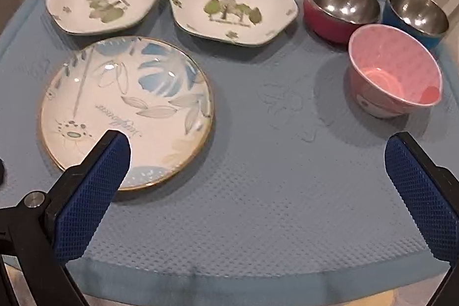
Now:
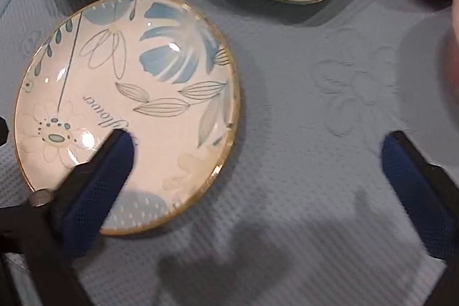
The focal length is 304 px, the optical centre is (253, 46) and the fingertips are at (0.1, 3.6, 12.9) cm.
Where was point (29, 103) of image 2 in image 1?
[51, 108]
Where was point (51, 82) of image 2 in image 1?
[68, 95]
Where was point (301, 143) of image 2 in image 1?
[252, 132]
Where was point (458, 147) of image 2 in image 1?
[362, 135]
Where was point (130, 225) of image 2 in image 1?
[143, 183]
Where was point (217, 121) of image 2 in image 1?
[198, 117]
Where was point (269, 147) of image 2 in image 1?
[232, 135]
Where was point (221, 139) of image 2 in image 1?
[202, 126]
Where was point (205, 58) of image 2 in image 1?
[186, 80]
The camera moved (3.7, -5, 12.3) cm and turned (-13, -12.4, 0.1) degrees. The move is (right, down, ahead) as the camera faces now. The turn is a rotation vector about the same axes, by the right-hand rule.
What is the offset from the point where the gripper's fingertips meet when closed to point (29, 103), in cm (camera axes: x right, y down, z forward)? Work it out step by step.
Same point in image 1: (51, 108)
Lens distortion: too large to triangulate
Depth by eye ≈ 21.4 cm
Right of the camera ≈ -20.1 cm
Down from the camera ≈ 5.0 cm
Offset = (right, down, depth) - fingertips = (-20.1, 5.0, 21.4) - (0.1, 3.6, 12.9) = (-20.2, 1.4, 8.5) cm
Would the fingertips close on that exact spot? no
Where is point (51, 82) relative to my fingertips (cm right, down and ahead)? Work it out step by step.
Same point in image 1: (68, 95)
Lens distortion: significant, but it mostly cancels in the depth
Corrected for the turn = (68, 95) rotated by (13, 12.4, -0.1) degrees = (150, 24)
Shift in x = 150 - 51 = 99 px
Pixels from centre = 150 - 253 = -103 px
Depth = (focal length × move right - pixels from centre × move ahead) / shift = (304 × 3.7 - (-103) × 12.3) / 99 = (1124.8 - (-1266.9)) / 99 = 2391.7 / 99 = 24.2 cm
Right of the camera ≈ -19.3 cm
Down from the camera ≈ 3.4 cm
Offset = (right, down, depth) - fingertips = (-19.3, 3.4, 24.2) - (0.1, 3.6, 12.9) = (-19.4, -0.2, 11.3) cm
Would the fingertips close on that exact spot? no
